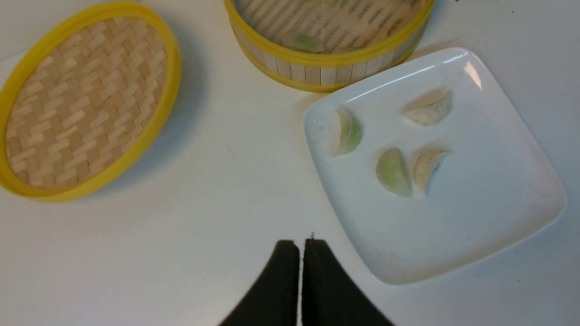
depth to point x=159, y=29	475 mm
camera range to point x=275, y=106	508 mm
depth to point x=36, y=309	449 mm
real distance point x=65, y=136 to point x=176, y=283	223 mm
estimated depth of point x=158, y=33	477 mm
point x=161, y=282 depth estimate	449 mm
